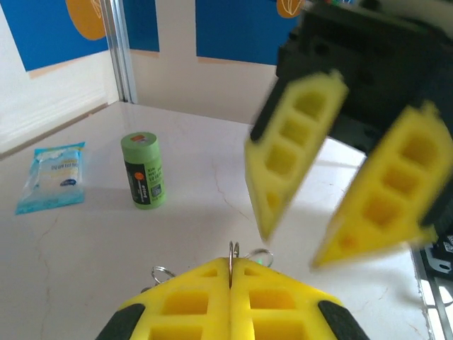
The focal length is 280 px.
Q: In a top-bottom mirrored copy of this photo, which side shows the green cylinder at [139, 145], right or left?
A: left
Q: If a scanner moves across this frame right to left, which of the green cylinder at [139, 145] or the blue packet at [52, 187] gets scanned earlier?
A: the green cylinder
